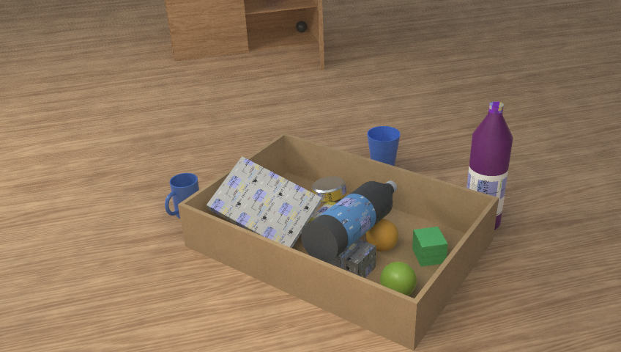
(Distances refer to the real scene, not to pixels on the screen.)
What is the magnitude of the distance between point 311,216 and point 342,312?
26.1 centimetres

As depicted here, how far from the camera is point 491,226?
1430 millimetres

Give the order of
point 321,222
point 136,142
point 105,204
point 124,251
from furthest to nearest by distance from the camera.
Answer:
point 136,142 > point 105,204 > point 124,251 > point 321,222

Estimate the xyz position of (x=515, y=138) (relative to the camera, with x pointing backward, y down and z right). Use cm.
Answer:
(-188.4, -10.9, 60.5)

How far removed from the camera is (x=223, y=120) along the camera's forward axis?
2061 mm

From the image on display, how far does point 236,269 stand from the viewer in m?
1.429

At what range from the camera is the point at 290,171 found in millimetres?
1760

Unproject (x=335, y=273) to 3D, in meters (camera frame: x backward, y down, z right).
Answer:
(-1.236, 0.188, 0.048)

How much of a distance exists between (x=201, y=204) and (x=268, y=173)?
175 millimetres

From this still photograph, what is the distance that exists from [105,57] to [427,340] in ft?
6.223

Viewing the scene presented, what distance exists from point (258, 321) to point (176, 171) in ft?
2.162

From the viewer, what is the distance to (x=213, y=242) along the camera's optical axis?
143.2cm

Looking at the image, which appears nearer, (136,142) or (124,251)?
(124,251)

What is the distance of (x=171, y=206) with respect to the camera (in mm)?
1654

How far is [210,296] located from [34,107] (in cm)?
122.9

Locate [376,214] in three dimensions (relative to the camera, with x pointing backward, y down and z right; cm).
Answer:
(-136.7, 8.2, 14.1)

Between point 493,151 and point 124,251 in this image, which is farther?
point 124,251

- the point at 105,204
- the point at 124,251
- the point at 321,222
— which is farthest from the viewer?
the point at 105,204

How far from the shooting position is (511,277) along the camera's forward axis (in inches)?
53.98

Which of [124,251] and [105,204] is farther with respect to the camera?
[105,204]

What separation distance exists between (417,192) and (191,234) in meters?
0.543

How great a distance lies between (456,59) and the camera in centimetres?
241.9

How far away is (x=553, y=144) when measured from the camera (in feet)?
6.067
